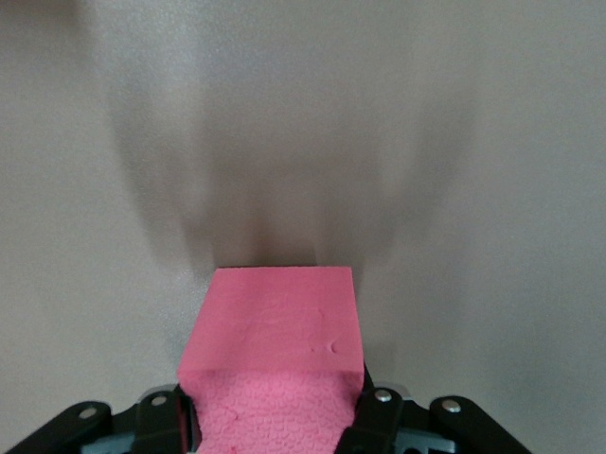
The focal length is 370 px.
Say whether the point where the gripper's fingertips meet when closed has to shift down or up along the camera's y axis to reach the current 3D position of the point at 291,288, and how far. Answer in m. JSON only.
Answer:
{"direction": "up", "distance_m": 0.037}

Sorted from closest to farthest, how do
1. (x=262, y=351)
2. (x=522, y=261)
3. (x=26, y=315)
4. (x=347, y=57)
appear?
1. (x=262, y=351)
2. (x=347, y=57)
3. (x=26, y=315)
4. (x=522, y=261)

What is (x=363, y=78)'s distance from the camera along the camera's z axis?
14.3cm

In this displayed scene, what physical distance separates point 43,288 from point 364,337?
0.493ft

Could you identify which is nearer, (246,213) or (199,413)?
(199,413)

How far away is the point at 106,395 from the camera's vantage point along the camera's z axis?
17.9 cm

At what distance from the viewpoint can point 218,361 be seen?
11.0cm

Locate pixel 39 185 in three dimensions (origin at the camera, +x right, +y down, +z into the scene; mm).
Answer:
(-105, -17, 144)

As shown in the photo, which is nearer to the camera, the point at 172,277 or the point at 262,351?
the point at 262,351

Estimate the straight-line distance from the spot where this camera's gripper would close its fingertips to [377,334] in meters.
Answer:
0.05

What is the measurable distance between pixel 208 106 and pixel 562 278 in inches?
7.58

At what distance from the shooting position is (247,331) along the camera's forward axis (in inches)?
4.73

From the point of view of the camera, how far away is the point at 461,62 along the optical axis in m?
0.14

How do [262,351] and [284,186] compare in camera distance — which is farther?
[284,186]

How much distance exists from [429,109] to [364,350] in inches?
4.78

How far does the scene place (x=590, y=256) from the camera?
186mm

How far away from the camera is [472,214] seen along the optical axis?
0.557 feet

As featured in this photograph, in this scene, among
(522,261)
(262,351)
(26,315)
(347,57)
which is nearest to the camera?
(262,351)

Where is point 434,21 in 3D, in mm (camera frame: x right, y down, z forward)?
(49, -79, 139)

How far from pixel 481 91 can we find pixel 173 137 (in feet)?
0.41

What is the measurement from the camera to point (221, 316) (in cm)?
12.7

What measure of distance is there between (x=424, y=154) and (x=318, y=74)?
56 mm

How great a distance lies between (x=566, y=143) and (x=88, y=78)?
0.20 m

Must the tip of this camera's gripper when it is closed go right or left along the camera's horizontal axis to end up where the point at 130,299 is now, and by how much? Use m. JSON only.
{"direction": "left", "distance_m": 0.068}

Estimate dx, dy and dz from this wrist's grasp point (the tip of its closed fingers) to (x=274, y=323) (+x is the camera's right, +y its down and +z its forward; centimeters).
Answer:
(0.0, -2.8, -4.1)

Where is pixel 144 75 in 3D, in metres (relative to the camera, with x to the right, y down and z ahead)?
(-0.059, -0.057, 0.134)

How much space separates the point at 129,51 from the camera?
5.15 inches
